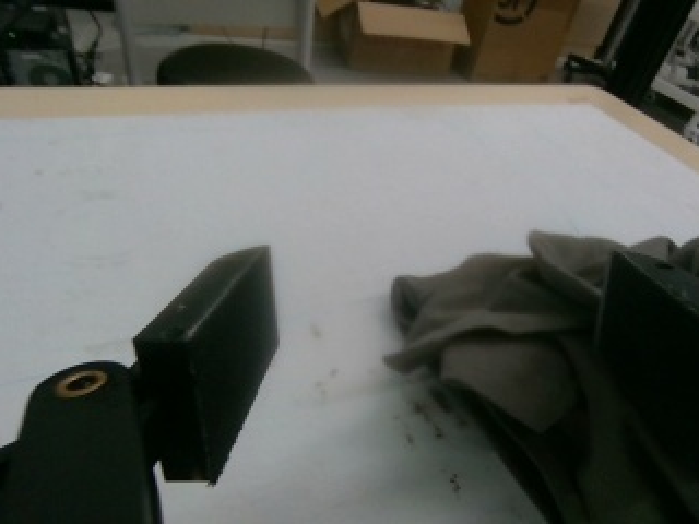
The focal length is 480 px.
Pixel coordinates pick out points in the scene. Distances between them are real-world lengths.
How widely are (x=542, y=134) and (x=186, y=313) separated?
411 millimetres

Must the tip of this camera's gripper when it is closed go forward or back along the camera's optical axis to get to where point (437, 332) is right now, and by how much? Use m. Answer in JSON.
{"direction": "forward", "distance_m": 0.062}

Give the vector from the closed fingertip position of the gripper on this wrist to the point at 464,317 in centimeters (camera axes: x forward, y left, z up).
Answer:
(6.2, -2.4, -1.3)

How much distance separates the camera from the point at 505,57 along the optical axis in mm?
2322

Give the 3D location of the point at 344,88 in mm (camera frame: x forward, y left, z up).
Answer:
(454, 4, 166)

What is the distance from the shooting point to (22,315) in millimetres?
203

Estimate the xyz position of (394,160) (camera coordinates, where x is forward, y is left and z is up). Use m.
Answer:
(0.338, -0.033, 0.073)

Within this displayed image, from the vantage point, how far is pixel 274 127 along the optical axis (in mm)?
349

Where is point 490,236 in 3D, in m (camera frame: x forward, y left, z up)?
(0.286, -0.087, 0.015)

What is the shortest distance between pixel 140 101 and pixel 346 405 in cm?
29.8

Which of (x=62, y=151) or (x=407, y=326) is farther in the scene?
(x=62, y=151)

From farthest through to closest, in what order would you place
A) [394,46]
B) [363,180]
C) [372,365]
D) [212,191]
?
[394,46]
[363,180]
[212,191]
[372,365]

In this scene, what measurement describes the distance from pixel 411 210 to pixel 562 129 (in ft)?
0.748

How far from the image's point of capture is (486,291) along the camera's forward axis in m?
0.184

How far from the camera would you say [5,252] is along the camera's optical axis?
22.8 centimetres

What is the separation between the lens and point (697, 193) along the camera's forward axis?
0.373m

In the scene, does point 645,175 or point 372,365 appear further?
point 645,175

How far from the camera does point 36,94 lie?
1.205 feet

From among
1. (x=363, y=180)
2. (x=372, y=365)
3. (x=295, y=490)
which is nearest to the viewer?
(x=295, y=490)

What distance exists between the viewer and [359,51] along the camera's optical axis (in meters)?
2.135

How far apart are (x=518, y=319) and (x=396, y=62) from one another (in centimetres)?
225.2

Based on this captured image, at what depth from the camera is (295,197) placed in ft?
0.948

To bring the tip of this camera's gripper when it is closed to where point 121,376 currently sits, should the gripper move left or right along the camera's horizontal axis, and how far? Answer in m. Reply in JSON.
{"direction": "left", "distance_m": 0.050}

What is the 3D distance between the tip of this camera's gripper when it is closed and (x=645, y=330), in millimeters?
47

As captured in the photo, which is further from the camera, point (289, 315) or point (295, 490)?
point (289, 315)

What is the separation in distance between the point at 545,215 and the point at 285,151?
0.181 m

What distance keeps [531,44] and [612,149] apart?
2255 mm
